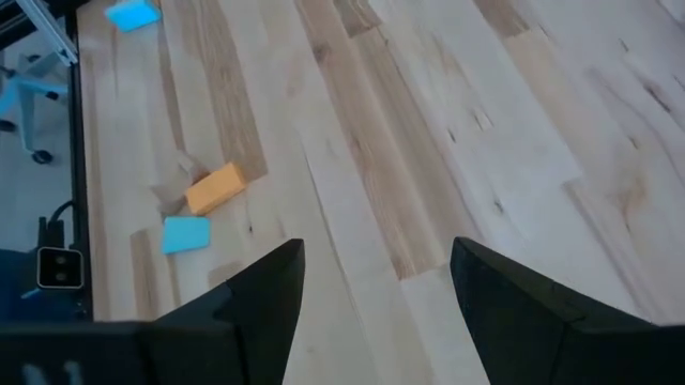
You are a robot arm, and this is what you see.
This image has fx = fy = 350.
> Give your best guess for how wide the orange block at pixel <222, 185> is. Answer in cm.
3.3 cm
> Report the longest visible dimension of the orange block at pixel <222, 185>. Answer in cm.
6.5 cm
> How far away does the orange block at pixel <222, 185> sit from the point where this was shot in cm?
35.4 cm
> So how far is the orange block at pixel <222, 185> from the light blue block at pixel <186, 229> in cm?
5.6 cm
